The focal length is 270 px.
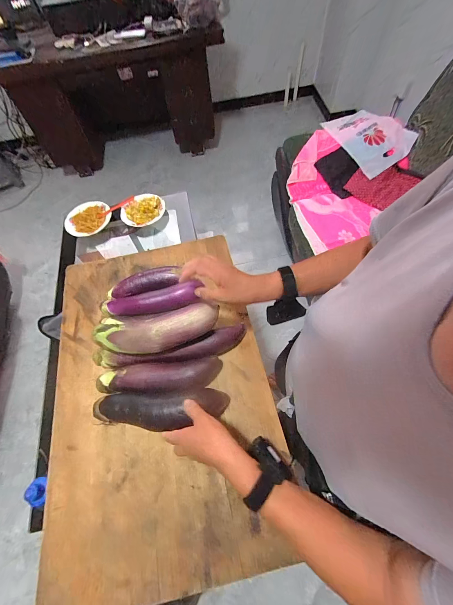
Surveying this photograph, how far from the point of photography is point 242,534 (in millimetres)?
428

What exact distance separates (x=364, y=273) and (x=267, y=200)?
1.924 metres

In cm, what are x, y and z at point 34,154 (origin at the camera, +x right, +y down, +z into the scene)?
(-149.7, -115.3, 208.5)

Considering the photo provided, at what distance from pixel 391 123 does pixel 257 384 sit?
147.4 centimetres

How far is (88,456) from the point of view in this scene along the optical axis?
493mm

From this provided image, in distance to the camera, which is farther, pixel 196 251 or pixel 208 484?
pixel 196 251

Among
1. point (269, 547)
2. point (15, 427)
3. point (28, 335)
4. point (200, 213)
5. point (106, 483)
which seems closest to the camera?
point (269, 547)

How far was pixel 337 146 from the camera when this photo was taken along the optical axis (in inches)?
50.58

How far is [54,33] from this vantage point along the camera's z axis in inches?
57.71

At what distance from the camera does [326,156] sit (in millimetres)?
1264

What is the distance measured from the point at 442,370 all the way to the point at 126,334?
17.98 inches

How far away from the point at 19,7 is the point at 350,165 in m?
1.876

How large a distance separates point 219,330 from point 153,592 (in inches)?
16.65

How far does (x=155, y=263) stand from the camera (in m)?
0.693

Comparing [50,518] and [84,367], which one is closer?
[50,518]

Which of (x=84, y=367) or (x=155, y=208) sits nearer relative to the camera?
(x=84, y=367)

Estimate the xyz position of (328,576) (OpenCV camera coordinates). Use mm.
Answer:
(107, 289, 282)

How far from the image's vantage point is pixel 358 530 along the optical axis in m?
0.298

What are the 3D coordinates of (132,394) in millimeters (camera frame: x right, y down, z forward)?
(-177, 173, 502)

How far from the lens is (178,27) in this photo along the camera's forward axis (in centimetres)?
144.7

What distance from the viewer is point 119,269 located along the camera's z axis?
2.224 feet

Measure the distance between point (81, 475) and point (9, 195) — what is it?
2.424 m

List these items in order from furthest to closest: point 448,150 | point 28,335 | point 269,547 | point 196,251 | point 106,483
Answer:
point 28,335
point 448,150
point 196,251
point 106,483
point 269,547
